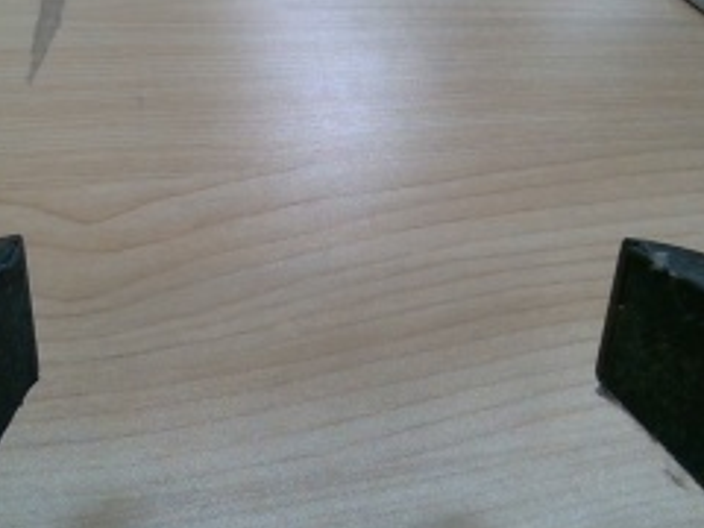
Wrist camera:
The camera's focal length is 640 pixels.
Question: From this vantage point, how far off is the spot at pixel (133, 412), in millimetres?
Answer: 122 mm.

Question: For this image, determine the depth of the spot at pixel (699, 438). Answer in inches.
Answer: The camera is 3.4 in from the spot at pixel (699, 438).

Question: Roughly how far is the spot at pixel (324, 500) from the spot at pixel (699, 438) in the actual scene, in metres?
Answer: Looks like 0.061 m.

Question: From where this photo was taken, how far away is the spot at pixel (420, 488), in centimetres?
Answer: Close to 12.2 cm.

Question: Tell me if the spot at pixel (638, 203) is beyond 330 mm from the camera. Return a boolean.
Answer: False

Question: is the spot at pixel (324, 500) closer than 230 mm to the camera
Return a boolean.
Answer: True

